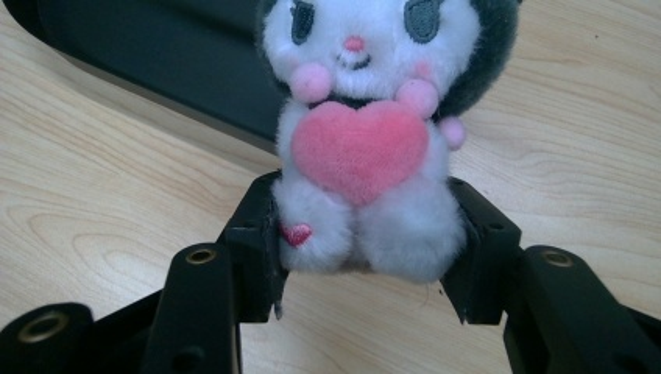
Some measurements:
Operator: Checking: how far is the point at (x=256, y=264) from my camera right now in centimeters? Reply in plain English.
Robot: Looks like 7.6 cm.
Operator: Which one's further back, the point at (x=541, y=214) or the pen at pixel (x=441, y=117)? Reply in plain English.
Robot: I can't see the pen here.
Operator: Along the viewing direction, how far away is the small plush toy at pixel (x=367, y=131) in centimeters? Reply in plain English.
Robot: Depth: 6.8 cm.
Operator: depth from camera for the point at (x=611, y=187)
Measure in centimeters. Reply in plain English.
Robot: I'd estimate 19.8 cm.
